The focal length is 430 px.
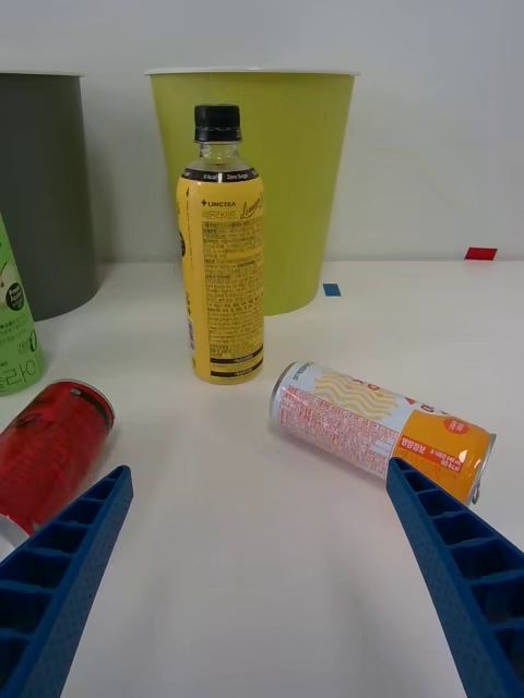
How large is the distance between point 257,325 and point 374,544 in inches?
7.14

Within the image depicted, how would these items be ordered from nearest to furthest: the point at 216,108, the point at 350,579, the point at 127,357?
the point at 350,579 → the point at 216,108 → the point at 127,357

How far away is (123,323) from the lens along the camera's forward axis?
1.502ft

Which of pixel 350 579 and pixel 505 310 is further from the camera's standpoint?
pixel 505 310

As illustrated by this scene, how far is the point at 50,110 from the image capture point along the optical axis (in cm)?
38.7

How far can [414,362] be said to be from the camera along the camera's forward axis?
1.291ft

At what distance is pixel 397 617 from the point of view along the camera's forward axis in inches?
8.06

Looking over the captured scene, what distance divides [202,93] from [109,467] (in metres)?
0.301

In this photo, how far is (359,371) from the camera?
1.256 feet

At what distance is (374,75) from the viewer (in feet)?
1.628

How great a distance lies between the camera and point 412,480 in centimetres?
13.7

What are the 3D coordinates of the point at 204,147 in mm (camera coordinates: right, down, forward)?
(-37, -133, 281)

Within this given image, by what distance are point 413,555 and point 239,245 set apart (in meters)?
0.220

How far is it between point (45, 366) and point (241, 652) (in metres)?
0.295

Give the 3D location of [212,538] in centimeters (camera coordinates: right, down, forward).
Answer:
(-2.7, 10.7, 24.1)

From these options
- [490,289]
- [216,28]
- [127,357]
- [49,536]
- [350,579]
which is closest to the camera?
[49,536]

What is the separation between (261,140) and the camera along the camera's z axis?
36.6 cm

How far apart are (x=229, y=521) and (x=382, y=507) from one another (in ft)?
0.304

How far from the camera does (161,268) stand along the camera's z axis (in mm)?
593

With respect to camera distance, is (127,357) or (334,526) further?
(127,357)

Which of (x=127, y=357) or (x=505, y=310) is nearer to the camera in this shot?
(x=127, y=357)

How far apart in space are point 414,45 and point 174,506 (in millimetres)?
544

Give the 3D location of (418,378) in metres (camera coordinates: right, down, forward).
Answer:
(0.138, 0.025, 0.372)
